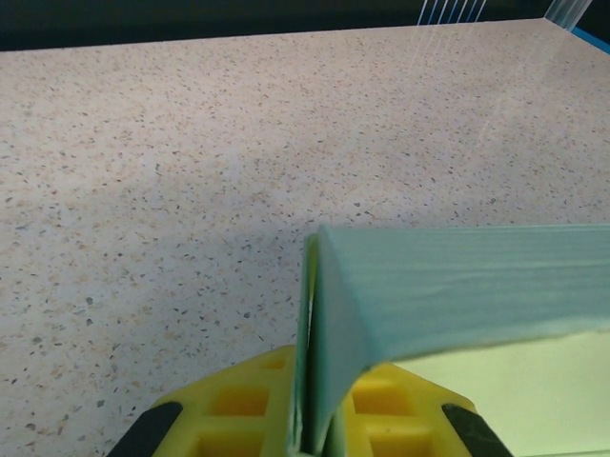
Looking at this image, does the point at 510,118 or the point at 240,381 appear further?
the point at 510,118

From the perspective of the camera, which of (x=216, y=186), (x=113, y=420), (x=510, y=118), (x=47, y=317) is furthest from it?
(x=510, y=118)

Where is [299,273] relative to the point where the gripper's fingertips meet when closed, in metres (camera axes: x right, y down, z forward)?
(-0.004, -0.008, 0.122)

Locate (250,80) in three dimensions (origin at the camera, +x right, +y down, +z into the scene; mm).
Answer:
(-50, -135, 339)

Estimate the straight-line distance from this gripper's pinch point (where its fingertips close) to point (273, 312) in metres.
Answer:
0.106

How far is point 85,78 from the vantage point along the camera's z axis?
1.004 ft

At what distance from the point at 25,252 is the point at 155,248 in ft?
0.221

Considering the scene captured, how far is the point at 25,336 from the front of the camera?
17.2 cm

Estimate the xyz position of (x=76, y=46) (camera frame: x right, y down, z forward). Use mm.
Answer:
(-212, -169, 341)

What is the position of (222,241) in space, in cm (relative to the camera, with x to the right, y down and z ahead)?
(-4.9, 0.8, 22.2)

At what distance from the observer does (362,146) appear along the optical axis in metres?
0.301

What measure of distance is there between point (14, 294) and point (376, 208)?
213 millimetres

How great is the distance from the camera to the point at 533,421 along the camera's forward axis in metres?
0.146

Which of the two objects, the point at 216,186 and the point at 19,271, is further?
the point at 216,186

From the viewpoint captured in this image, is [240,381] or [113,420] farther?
[113,420]

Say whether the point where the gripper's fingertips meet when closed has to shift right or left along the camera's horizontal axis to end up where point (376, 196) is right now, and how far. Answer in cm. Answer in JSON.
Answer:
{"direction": "right", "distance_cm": 5.0}

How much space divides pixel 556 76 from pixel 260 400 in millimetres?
533

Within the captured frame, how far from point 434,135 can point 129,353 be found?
0.937 ft

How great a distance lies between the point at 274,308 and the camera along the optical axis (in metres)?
0.199

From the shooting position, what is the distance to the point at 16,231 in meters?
0.206

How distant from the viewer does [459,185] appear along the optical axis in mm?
287

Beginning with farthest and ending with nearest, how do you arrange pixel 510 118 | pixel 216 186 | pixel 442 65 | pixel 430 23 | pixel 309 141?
pixel 430 23, pixel 442 65, pixel 510 118, pixel 309 141, pixel 216 186

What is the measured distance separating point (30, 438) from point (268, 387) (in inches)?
5.55

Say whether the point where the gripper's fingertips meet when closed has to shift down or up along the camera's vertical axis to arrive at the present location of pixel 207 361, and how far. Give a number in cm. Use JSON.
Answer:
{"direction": "down", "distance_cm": 3.0}

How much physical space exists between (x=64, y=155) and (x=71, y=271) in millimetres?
97

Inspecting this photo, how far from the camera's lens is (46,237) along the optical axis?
206 mm

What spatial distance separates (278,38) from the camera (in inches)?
15.77
